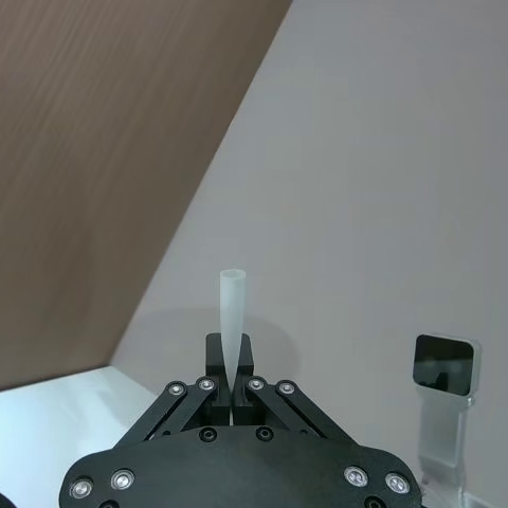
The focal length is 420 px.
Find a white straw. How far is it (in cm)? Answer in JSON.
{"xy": [230, 336], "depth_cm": 16.2}
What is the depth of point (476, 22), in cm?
72.3
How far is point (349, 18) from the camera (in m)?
0.791
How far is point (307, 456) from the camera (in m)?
0.125
